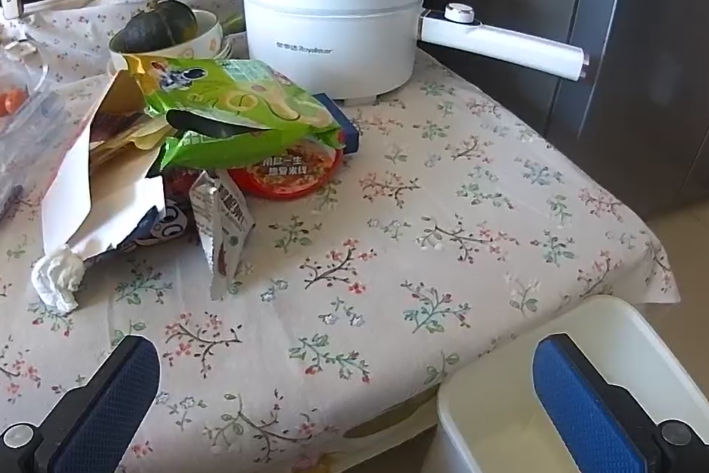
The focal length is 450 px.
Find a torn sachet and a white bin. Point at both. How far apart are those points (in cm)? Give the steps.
Torn sachet: at (222, 231), depth ≈ 32.0 cm
White bin: at (518, 466), depth ≈ 38.7 cm
Difference in the image plane ≈ 36.4 cm
Depth difference = 38.7 - 32.0 = 6.7 cm
Distance = √(difference in the image plane² + depth difference²) = √(36.4² + 6.7²) = 37.0 cm
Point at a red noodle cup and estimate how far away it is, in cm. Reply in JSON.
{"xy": [288, 176], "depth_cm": 39.1}
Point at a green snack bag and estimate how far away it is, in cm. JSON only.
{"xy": [235, 113], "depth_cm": 33.3}
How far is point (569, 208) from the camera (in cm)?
39.3
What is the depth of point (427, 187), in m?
0.410
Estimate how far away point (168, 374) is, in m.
0.260
